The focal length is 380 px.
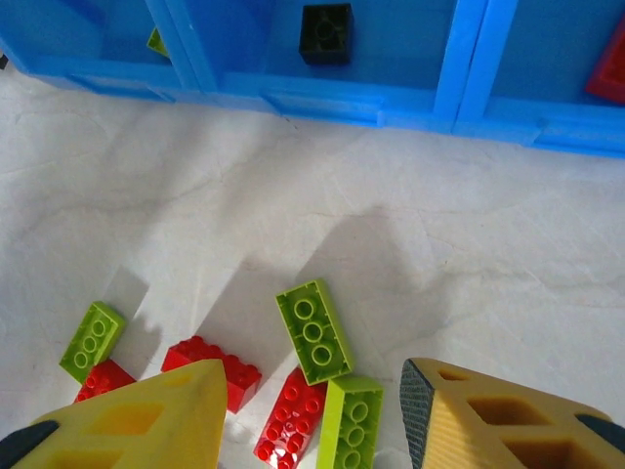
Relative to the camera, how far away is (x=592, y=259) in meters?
0.232

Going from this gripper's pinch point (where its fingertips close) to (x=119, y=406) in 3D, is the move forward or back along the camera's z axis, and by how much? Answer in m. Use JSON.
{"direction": "back", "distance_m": 0.023}

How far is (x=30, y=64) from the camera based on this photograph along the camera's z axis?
0.272 meters

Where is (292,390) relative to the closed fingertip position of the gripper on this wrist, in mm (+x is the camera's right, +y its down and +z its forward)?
(-12, 68, 163)

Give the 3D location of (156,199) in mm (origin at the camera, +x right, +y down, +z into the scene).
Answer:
(-123, -29, 310)

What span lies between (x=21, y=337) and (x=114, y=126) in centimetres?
20.9

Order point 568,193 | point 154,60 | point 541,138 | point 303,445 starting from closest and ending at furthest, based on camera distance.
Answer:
point 541,138, point 568,193, point 303,445, point 154,60

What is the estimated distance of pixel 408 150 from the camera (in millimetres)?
261

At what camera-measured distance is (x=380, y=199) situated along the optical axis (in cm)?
26.5

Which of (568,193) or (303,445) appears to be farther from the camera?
(303,445)

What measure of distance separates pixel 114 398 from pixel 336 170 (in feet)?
0.733

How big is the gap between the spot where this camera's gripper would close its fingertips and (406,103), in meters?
0.165

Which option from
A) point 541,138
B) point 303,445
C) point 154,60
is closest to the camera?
point 541,138

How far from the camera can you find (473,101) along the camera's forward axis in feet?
0.618

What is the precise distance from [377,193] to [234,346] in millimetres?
155

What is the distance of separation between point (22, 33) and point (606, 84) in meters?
0.372

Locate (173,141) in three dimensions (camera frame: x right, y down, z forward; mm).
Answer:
(-108, -76, 307)

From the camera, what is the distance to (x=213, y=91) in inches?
9.29

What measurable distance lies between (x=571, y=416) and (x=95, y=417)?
0.080 metres

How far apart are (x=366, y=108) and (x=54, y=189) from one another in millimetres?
286

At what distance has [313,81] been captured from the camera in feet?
0.725

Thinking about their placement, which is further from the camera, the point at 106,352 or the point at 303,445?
the point at 106,352

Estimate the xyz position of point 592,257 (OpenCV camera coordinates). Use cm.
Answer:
(17.3, 1.3, 23.2)

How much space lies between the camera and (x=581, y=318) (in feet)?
0.763

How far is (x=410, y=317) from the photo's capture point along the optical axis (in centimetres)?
25.8

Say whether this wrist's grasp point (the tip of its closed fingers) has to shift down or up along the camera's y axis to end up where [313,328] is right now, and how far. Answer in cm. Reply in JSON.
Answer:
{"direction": "down", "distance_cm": 2.8}

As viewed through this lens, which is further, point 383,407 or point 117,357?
point 117,357
